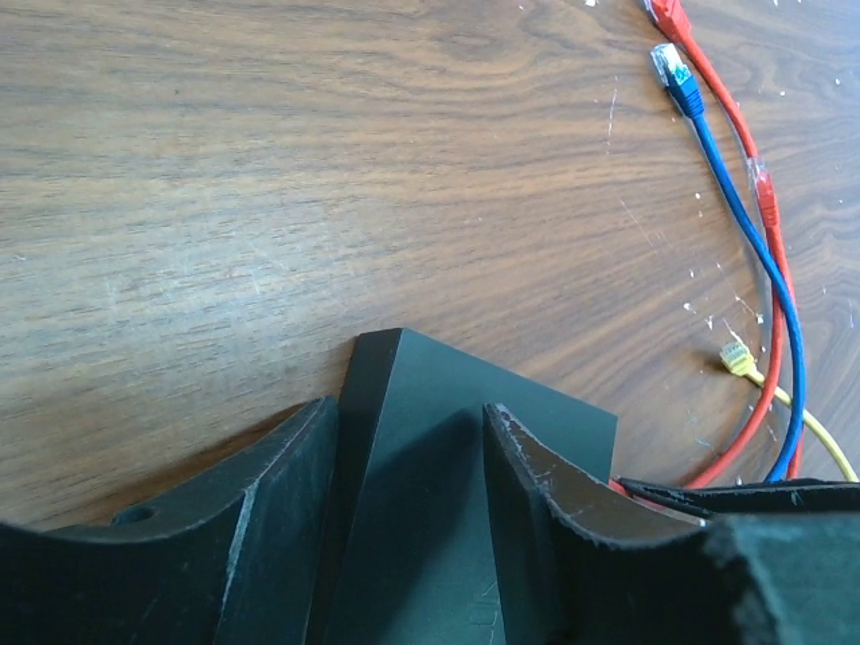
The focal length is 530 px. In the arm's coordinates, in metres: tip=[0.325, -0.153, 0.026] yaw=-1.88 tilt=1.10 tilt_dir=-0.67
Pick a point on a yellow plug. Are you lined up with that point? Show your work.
Yellow plug: at (735, 355)
Spot straight below the gripper: (409, 413)
Offset right in the picture ~ 0.230 m
Offset up in the picture ~ 0.029 m
Picture right, in the arm's axes = (cos(yaw), sin(yaw)) = (cos(-1.88), sin(-1.88)) = (-0.304, -0.953)
Picture up, in the arm's axes = (-sin(yaw), cos(yaw)) = (0.953, -0.304)
Move = offset right * picture right + offset up * picture up = 0.230 * (-0.304, -0.953) + 0.029 * (0.953, -0.304) = (-0.042, -0.228) m
New position = tip + move = (0.325, -0.153) + (-0.042, -0.228) = (0.283, -0.381) m
Length of the move = sqrt((-0.042)**2 + (-0.228)**2) = 0.232 m
Lined up (within 0.02 m)? 0.232 >= 0.02, so no
